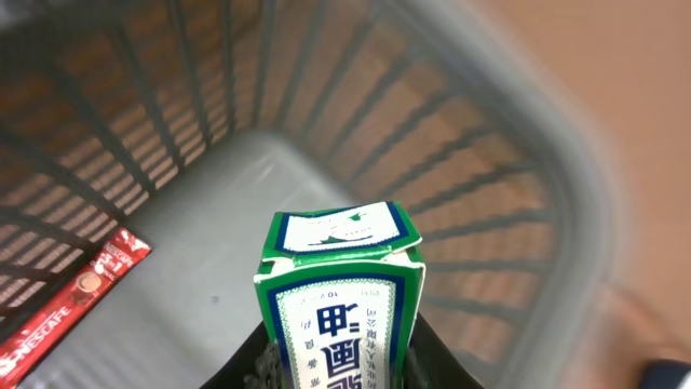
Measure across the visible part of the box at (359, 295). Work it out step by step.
Physical size ~ 3.1 cm
Edge pixels: (258, 295), (419, 295)
Size in pixels = 419 - 258 = 161 px
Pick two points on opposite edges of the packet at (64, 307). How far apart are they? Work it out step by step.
Physical size ~ 2.9 cm
Edge pixels: (54, 297), (78, 320)
Size in pixels = sqrt((78 - 54)**2 + (320 - 297)**2) = 33 px
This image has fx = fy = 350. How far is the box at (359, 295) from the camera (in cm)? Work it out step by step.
Distance from the camera = focal length * physical size / size in pixels = 350 * 3.1 / 161 = 6.7 cm
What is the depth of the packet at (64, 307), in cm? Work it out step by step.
Distance from the camera = focal length * physical size / size in pixels = 350 * 2.9 / 33 = 30.8 cm
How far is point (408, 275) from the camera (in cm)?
6.6
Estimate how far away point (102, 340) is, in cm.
31.6
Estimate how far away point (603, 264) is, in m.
0.19
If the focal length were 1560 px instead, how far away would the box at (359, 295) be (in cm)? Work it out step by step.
Distance from the camera = focal length * physical size / size in pixels = 1560 * 3.1 / 161 = 30.0 cm
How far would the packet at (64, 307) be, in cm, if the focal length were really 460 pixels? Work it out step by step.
Distance from the camera = focal length * physical size / size in pixels = 460 * 2.9 / 33 = 40.4 cm
